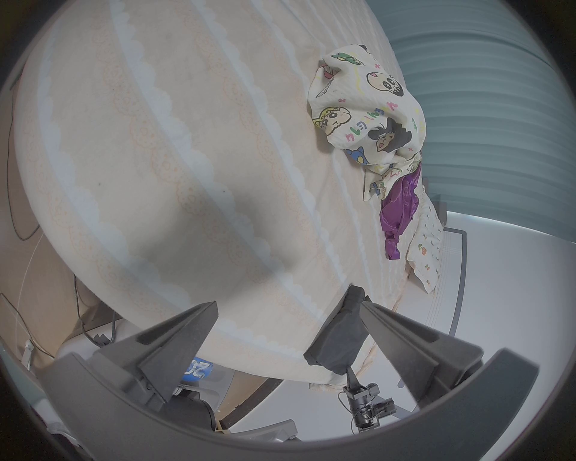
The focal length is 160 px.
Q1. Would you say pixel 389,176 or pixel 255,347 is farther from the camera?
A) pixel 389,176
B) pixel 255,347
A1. A

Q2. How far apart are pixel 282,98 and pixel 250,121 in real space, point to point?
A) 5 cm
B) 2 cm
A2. A

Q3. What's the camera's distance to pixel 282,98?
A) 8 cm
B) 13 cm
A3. B

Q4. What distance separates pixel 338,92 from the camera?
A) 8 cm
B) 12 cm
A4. B

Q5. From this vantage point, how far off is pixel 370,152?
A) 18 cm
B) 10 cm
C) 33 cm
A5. A

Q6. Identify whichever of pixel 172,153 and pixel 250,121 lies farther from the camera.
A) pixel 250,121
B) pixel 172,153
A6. A

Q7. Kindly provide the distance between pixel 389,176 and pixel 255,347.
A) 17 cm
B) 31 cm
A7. B

